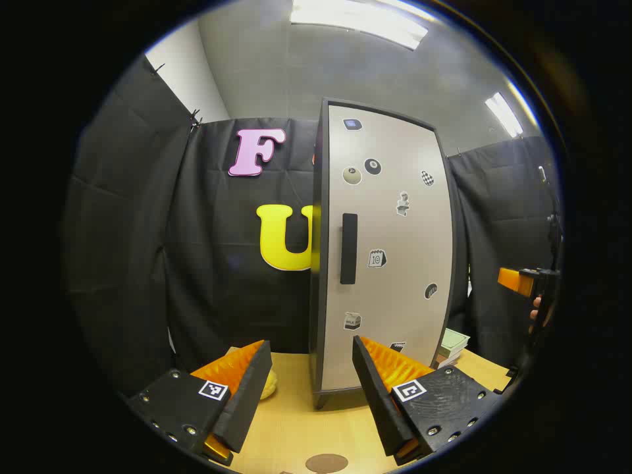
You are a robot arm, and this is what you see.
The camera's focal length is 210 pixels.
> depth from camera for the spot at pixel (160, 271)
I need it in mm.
855 millimeters
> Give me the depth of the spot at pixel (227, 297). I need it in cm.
86.4 centimeters
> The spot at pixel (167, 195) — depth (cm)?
89.9 centimeters
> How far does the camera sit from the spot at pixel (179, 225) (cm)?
90.4 centimeters
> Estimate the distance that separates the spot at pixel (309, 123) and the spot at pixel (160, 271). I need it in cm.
122.5 centimeters
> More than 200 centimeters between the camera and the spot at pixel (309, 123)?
No
